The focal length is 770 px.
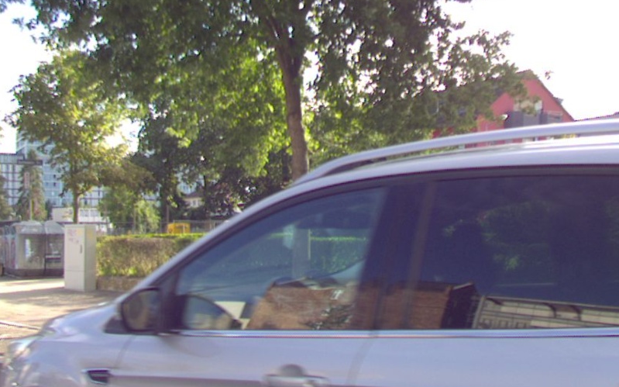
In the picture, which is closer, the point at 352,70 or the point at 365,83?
the point at 352,70

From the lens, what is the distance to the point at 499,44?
35.3 feet

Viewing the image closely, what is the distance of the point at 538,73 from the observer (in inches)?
495

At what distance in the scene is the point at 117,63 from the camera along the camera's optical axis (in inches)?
475

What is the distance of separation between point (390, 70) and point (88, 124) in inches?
747

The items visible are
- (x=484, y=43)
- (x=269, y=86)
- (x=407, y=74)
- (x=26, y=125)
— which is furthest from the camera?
(x=26, y=125)

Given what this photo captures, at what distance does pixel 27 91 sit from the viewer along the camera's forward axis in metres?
26.5

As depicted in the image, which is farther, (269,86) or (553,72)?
(269,86)

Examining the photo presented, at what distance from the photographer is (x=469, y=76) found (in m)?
11.3

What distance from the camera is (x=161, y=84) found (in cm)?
1424

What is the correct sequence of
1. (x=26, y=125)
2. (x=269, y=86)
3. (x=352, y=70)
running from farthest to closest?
(x=26, y=125) > (x=269, y=86) > (x=352, y=70)

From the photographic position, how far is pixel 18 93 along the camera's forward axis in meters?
26.4

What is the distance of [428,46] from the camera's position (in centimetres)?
1183

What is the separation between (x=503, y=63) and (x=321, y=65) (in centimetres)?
268

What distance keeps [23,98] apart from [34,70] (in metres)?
1.27

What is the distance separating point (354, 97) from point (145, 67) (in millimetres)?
3598

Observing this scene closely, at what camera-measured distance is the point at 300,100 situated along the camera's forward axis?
1217 cm

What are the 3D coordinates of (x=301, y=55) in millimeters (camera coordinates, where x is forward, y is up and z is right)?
(12953, 2230, -135)

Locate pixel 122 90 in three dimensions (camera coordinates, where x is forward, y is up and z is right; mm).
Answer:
(12080, 1576, -2941)

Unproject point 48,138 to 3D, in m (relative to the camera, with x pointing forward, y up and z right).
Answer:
(26.30, 1.85, -8.96)

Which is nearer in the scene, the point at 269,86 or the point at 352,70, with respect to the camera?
the point at 352,70

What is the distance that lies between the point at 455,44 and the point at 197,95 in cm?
416

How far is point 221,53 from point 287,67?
420 centimetres
